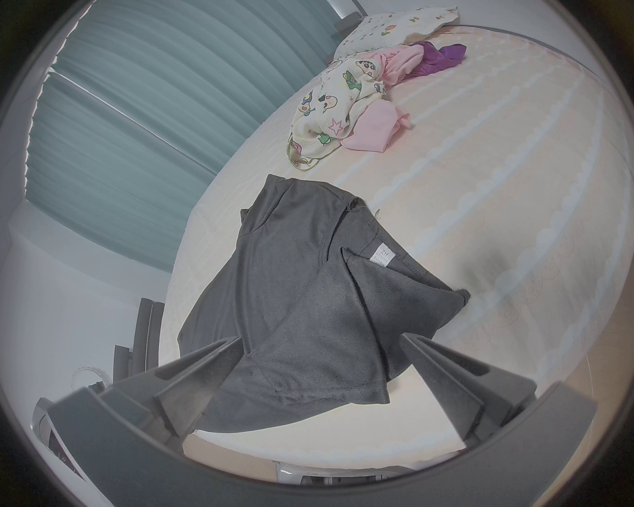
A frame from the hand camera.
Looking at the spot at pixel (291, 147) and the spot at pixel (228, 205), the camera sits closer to the spot at pixel (291, 147).
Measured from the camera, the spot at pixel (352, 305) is 6 inches away.
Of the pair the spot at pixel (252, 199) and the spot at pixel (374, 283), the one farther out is the spot at pixel (252, 199).
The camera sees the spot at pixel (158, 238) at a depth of 63 inches.
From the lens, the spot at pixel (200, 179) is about 52 inches away.
